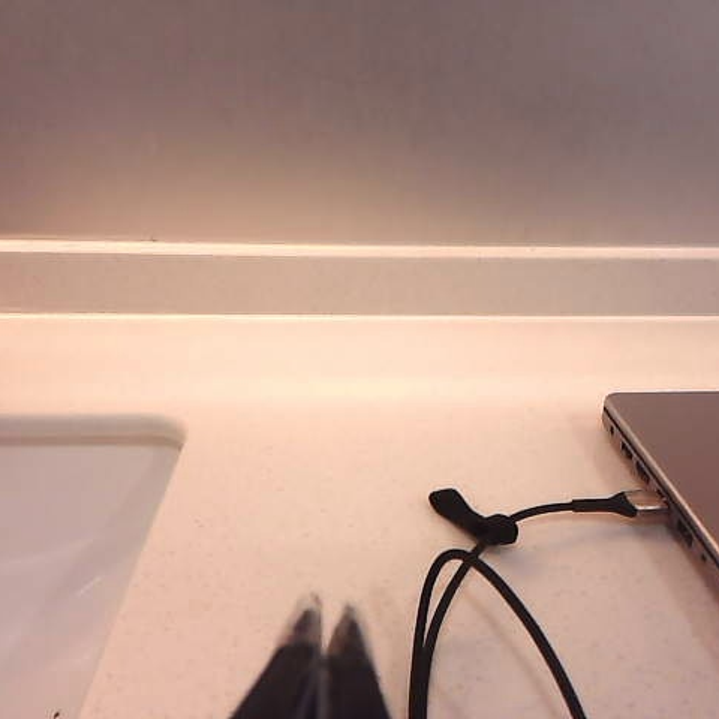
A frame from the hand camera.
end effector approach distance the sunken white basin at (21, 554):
14.2 cm
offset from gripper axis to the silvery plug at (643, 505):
Right by 11.7 cm / down by 12.1 cm
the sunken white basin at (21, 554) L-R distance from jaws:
Left by 14.5 cm
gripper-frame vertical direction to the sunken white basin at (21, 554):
Down
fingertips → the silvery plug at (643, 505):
23.7 cm
